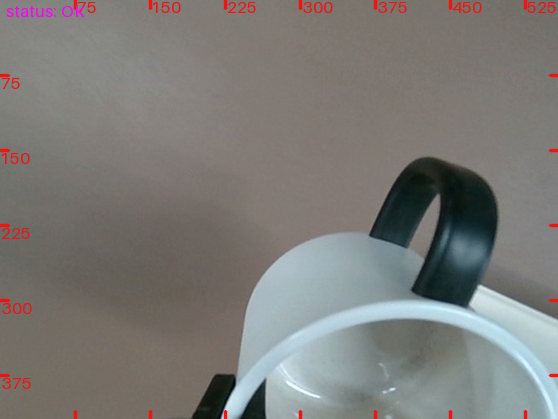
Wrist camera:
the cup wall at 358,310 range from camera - 11.8 cm
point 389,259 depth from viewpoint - 14.9 cm
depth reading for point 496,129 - 38.3 cm
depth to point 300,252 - 18.0 cm
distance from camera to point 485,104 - 38.2 cm
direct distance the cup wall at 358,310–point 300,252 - 6.4 cm
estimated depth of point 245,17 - 38.8 cm
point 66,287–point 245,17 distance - 27.3 cm
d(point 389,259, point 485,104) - 28.4 cm
